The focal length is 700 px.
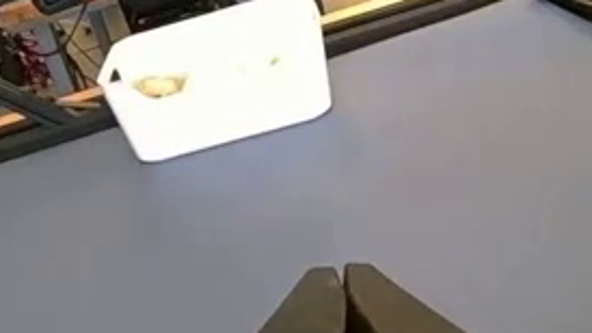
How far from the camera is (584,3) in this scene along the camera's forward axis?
661 millimetres

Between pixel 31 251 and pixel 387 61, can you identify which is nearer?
pixel 31 251

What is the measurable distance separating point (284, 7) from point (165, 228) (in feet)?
0.92

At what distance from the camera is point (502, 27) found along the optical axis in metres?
0.70

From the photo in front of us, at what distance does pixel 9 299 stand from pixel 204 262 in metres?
0.14

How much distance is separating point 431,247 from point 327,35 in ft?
1.37

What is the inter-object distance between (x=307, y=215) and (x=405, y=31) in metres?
0.36

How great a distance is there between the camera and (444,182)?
0.47 meters

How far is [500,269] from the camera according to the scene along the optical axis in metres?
0.37

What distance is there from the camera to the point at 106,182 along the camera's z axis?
607 millimetres

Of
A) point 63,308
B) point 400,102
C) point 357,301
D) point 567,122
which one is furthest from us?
point 400,102

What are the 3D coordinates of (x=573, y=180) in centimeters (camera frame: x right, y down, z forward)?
(16.5, 0.9, 42.9)

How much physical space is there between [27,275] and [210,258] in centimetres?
14.2

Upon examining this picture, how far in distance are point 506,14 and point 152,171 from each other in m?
0.40

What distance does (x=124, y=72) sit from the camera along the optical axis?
68.9 cm

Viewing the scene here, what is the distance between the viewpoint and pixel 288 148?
57.3cm

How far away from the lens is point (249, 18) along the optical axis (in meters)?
0.69

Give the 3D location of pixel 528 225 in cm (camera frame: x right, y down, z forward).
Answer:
(12.9, 3.3, 39.9)

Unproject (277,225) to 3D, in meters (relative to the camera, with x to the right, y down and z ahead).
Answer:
(-0.013, 0.039, 0.466)

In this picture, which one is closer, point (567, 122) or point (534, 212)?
point (534, 212)

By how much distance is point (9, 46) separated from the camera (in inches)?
82.18

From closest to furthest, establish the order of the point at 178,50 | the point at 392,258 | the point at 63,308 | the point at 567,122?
the point at 392,258 → the point at 63,308 → the point at 567,122 → the point at 178,50

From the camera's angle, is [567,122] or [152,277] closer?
[152,277]
